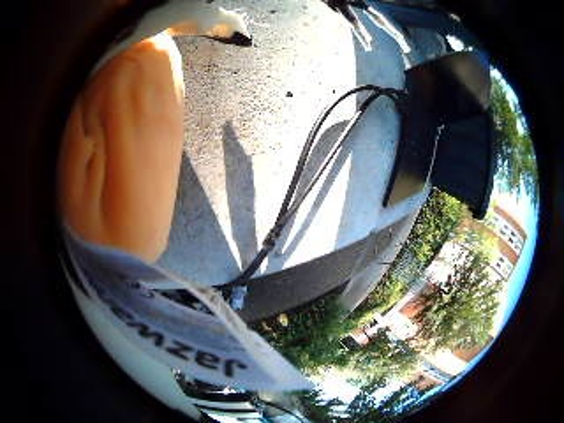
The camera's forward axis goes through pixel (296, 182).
Can you tell how far the point at (304, 300) is from the camera? Answer in metres. Leave out the unit. 1.31
Tell me how far it is between the point at (311, 224) and the point at (304, 300). Answer in metres. Leave out the unit. 1.68
Report the point-to-point distance between the point at (323, 311) and the point at (312, 291). Answer in metres. Leave out the unit. 0.49
